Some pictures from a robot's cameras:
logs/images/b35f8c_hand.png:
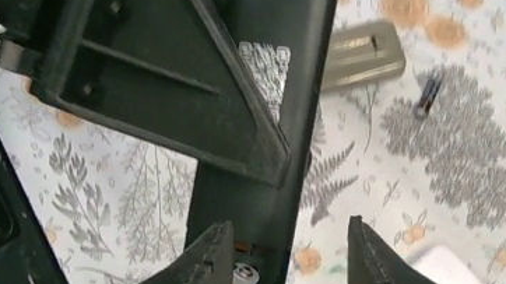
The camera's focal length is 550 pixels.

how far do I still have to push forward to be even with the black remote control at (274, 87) 5.7 cm
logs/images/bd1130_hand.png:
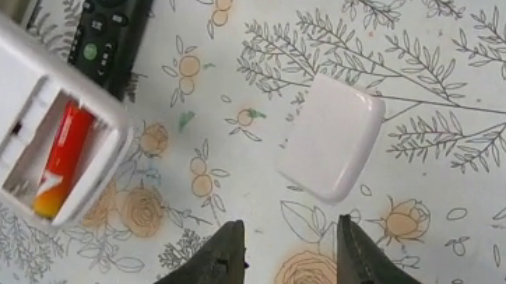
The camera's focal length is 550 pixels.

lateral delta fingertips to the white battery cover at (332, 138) right by 1.7 cm
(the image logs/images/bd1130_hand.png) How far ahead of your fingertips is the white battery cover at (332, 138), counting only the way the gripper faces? 8.1 cm
